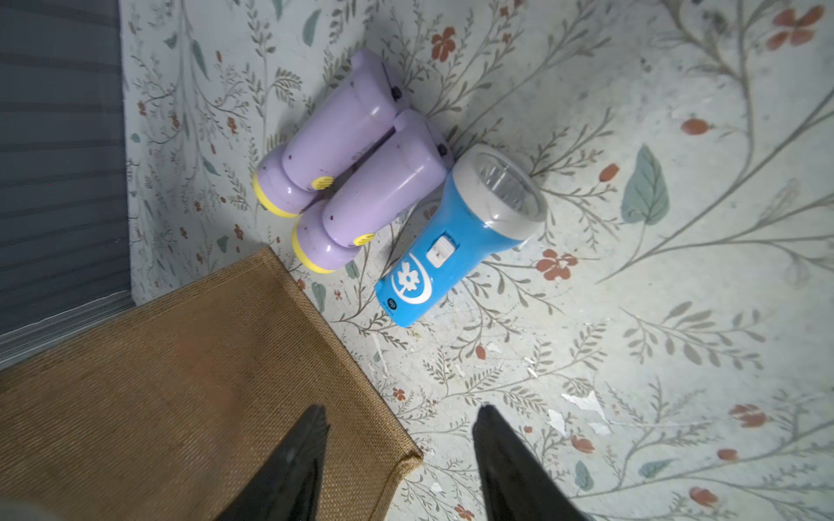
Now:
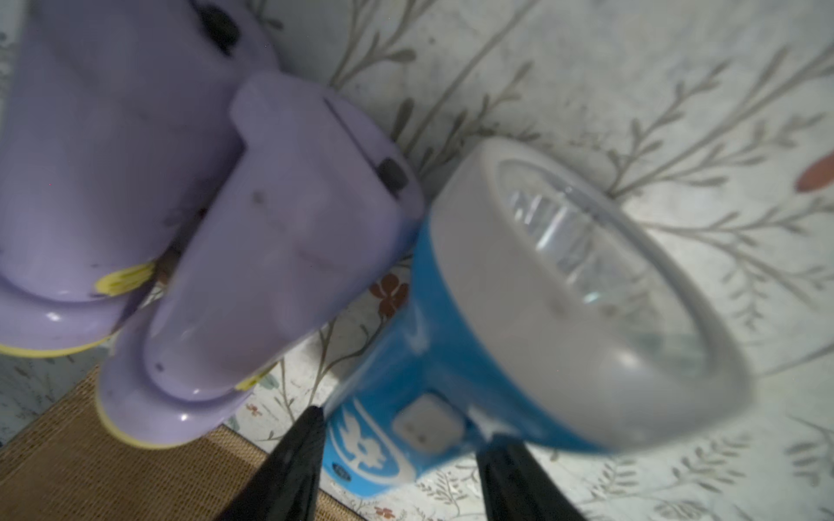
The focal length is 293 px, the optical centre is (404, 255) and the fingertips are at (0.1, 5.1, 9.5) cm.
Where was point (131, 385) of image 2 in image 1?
[316, 225]
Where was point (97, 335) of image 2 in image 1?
[298, 208]
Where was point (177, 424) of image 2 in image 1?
[326, 252]
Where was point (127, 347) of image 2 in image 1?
[316, 211]
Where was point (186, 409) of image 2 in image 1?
[333, 245]
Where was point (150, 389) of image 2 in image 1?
[323, 230]
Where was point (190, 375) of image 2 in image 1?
[343, 225]
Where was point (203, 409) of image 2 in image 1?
[338, 249]
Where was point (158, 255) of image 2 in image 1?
[339, 174]
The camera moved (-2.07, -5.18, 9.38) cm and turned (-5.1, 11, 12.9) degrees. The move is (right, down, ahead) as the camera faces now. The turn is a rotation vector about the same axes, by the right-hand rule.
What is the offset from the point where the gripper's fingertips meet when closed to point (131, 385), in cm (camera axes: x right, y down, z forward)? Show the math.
Same point in image 1: (316, 225)
Lens distortion: small
Without the rotation = (316, 225) rotated by (5.1, -11, -12.9) degrees = (241, 224)
Disparity in y = 224 - 385 = -161 px
Pixels from centre = 224 - 255 = -31 px
Depth = (focal length · move down - pixels from centre · move ahead) / disparity = (293 · (-5.18) - (-31) · 9.38) / (-161) = (-1517.74 - (-290.78)) / (-161) = -1226.96 / (-161) = 7.6 cm
Right of the camera ≈ -7.1 cm
Down from the camera ≈ 3.2 cm
Offset = (right, down, depth) - fingertips = (-7.1, 3.2, 7.6) - (0.1, 5.1, 9.5) = (-7.2, -1.9, -1.9) cm
Would the fingertips close on that exact spot? no
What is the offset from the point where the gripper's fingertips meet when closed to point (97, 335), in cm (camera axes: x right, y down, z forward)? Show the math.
Same point in image 1: (298, 208)
Lens distortion: small, but non-square pixels can throw off triangulation
Estimated depth ≈ 9.6 cm
Right of the camera = (x - centre x) · depth / focal length = (97 - 404) · 9.6 / 293 = -10.1 cm
Down from the camera = (y - centre y) · depth / focal length = (335 - 255) · 9.6 / 293 = 2.6 cm
Offset = (right, down, depth) - fingertips = (-10.1, 2.6, 9.6) - (0.1, 5.1, 9.5) = (-10.2, -2.5, 0.1) cm
Would the fingertips close on that exact spot? no
